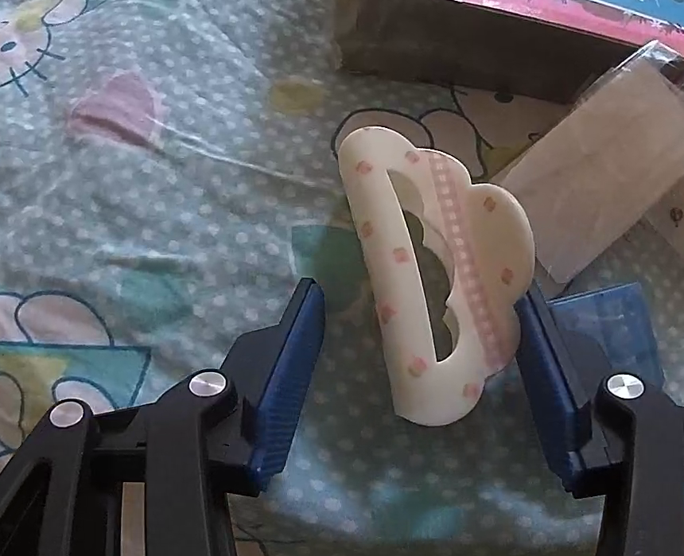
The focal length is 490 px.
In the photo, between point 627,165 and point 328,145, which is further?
point 328,145

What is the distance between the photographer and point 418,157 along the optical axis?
0.396 feet

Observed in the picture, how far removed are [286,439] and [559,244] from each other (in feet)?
0.322

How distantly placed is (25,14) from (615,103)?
24.5 centimetres

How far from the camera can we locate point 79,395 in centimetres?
11.8

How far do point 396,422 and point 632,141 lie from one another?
107 mm

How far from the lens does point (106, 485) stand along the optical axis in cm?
7.6

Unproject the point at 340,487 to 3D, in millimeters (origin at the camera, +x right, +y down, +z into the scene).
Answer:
(-2, 53, 115)

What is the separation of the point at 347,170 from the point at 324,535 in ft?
0.303

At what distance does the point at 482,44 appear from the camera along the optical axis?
14.3cm

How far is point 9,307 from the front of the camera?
12.3 centimetres

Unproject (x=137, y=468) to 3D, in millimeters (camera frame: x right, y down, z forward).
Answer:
(-36, 35, 77)

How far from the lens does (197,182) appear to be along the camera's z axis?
0.142 metres

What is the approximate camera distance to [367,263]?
0.115 metres

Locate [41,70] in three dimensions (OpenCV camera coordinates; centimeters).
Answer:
(-12.1, -7.2, 15.3)

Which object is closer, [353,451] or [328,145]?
[353,451]

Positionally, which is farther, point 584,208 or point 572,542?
point 584,208

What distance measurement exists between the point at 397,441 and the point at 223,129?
108 mm

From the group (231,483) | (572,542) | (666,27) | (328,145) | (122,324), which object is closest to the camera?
(231,483)

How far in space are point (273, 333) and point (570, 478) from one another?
63 millimetres

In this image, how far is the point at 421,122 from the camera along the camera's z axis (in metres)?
0.159

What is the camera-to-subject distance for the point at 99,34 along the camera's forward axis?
16.1cm

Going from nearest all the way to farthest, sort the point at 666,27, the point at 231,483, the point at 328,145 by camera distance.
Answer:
the point at 231,483, the point at 328,145, the point at 666,27
